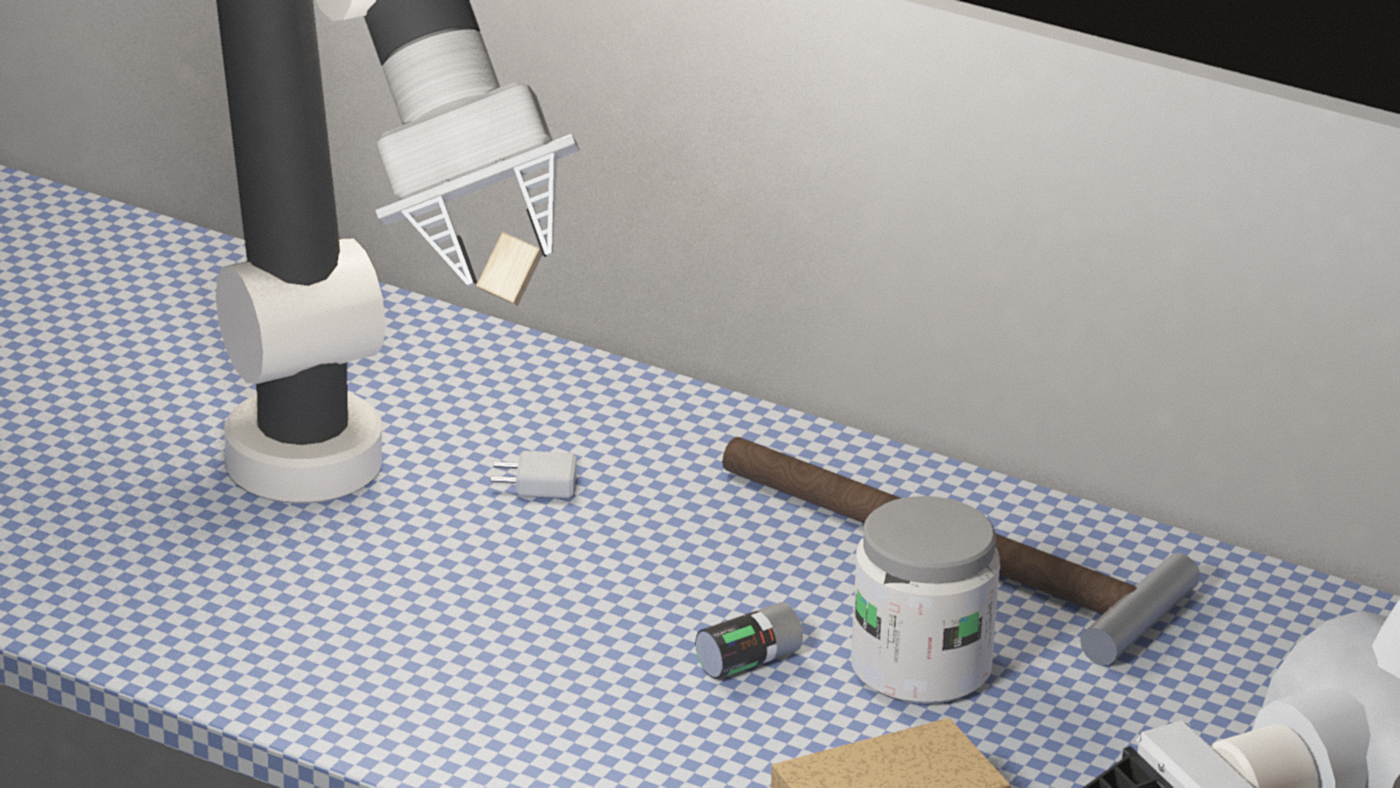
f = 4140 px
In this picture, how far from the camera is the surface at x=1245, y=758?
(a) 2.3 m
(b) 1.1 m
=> (a)
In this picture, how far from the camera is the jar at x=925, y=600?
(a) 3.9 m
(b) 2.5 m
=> (b)
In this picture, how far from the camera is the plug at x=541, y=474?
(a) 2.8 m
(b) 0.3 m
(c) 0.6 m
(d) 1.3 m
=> (a)
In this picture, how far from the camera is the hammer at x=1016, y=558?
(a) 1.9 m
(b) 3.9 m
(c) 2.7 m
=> (c)
